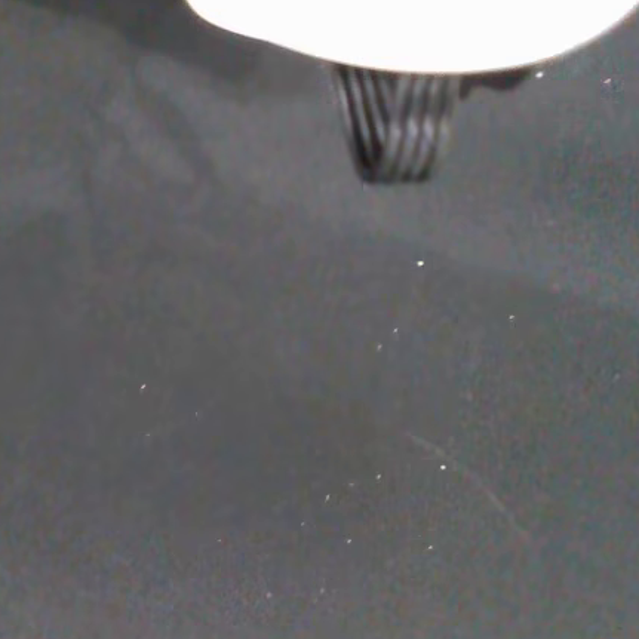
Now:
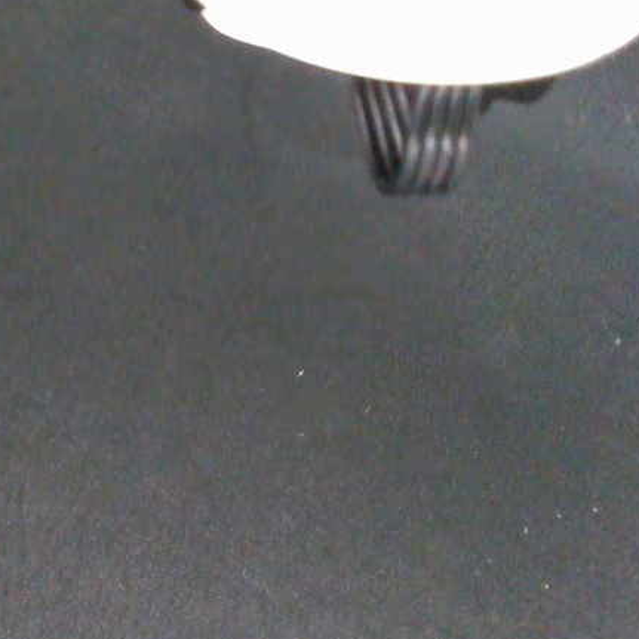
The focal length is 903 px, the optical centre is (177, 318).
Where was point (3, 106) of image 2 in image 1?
out of view
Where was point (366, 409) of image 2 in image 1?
[197, 413]
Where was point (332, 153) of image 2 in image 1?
[153, 220]
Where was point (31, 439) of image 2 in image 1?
out of view
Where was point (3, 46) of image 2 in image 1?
out of view
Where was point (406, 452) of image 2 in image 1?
[230, 444]
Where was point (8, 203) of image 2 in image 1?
out of view
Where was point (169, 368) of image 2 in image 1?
[38, 391]
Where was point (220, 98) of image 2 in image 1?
[64, 184]
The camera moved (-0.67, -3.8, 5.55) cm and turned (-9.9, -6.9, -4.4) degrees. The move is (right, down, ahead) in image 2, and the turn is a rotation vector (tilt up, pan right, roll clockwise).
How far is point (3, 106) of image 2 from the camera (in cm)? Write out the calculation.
Same point in image 1: out of view, so can't triangulate
Estimated depth ≈ 21.1 cm
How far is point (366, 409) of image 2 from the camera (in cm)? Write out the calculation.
Same point in image 1: (197, 413)
Lens distortion: small
With the camera's turn undone = (197, 413) rotated by (9.9, 6.9, 4.4) degrees = (305, 262)
Parallax in y = 262 - 409 = -147 px
Pixels from centre = 262 - 318 = -56 px
Depth = (focal length * move down - pixels from centre * move ahead) / parallax = (903 * (-3.8) - (-56) * 5.55) / (-147) = (-3431.4 - (-310.8)) / (-147) = -3120.6 / (-147) = 21.2 cm
